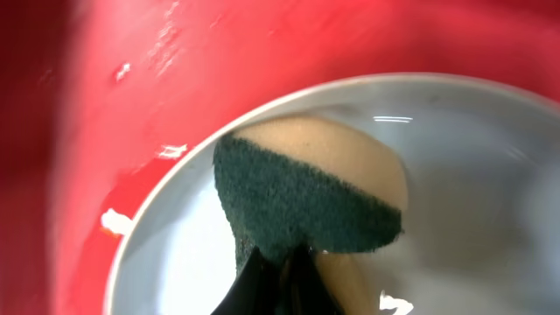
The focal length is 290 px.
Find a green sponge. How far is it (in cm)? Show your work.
Pixel: (294, 200)
Endpoints: (221, 201), (402, 172)
Apparent size = sqrt((402 - 221)^2 + (201 - 172)^2) = 183 px
Physical size: about 6.0 cm
Depth = focal length * physical size / apparent size = 290 * 6.0 / 183 = 9.5 cm
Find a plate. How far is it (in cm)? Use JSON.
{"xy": [469, 129], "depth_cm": 8.8}
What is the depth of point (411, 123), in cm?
9.0
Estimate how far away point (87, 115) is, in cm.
9.8
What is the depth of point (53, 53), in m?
0.09
